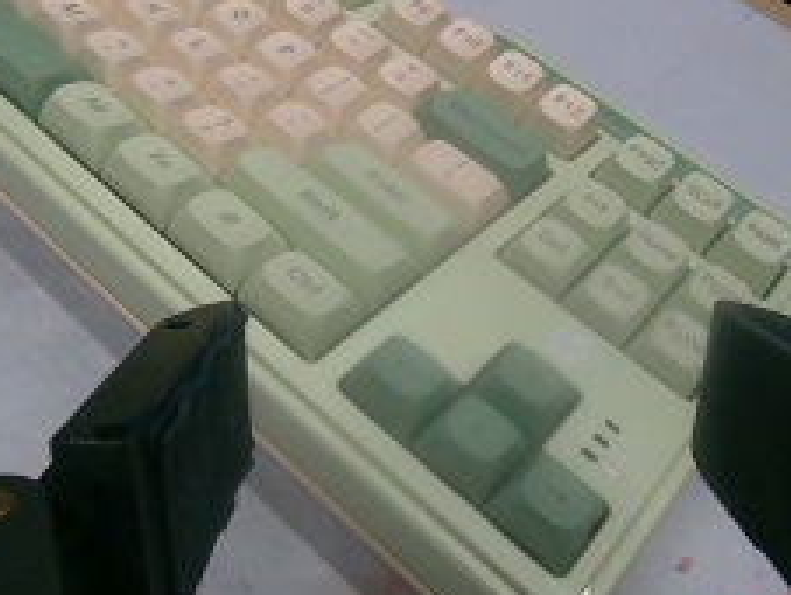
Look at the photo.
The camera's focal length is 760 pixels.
Quick one: the Ctrl key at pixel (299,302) narrower than 0.04 m?
yes

To be placed on the keyboard at pixel (285,141), does the Ctrl key have to go down or up in the frame?
up

Where is the green space bar vertically in the frame compared to the keyboard at pixel (285,141), up or down?
up

